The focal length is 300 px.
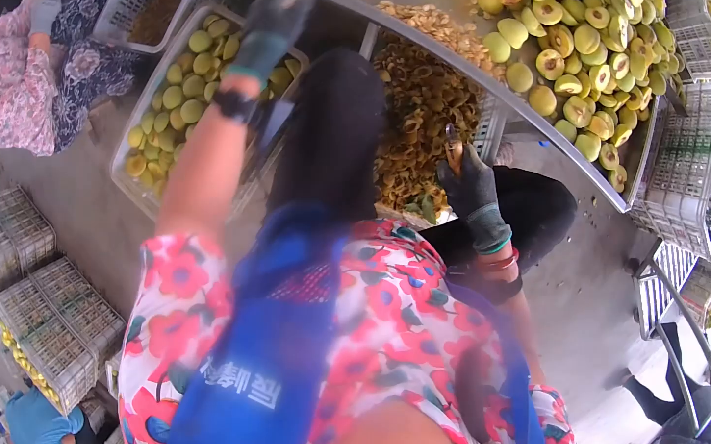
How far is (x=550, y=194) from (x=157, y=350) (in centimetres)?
62.3

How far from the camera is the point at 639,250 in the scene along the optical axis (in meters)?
0.900

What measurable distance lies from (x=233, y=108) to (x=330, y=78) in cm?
13.8

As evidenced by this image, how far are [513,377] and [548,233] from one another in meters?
0.315

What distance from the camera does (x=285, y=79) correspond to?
22.60 inches

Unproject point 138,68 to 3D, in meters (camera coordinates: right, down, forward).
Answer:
(-0.637, -0.432, 0.621)

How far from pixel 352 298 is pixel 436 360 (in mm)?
96

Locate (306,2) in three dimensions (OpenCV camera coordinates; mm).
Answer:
(-60, -268, 296)

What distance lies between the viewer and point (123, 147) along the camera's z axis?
0.610m

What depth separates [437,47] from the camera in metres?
0.396

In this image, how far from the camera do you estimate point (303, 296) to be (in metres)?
0.251

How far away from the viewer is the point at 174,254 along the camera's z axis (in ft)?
0.745

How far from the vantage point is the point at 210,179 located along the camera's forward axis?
0.307 m

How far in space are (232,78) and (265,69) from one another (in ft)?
0.135

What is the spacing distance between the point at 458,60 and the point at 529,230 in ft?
1.062

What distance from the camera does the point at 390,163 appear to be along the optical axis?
0.747 m

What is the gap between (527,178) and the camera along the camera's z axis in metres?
0.553

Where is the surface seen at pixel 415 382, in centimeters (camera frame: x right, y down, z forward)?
(4.6, 12.3, 20.3)
